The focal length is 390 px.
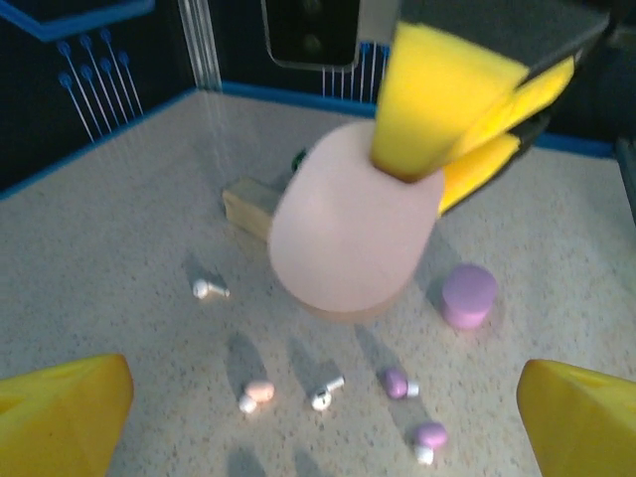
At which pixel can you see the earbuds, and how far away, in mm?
(326, 392), 271 mm

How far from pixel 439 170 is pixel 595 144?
0.62 meters

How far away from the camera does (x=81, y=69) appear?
0.57m

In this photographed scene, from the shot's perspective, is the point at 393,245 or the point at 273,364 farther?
the point at 273,364

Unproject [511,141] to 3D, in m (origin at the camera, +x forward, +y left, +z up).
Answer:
(0.141, -0.071, 0.035)

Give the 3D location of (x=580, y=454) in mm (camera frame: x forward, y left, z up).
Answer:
(70, -48, -40)

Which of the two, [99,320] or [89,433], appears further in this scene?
[99,320]

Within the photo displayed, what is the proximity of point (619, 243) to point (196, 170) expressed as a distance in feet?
1.64

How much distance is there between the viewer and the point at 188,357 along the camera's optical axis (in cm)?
30.6

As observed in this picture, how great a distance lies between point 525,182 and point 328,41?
40.6 centimetres

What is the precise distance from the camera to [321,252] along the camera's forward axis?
3.89 inches

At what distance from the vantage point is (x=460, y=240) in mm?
404

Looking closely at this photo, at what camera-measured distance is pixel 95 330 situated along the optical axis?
326mm

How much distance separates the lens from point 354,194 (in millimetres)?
103

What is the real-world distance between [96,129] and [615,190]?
0.74 m

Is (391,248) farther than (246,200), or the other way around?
(246,200)

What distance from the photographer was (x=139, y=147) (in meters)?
0.57

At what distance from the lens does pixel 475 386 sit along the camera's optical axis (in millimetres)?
283
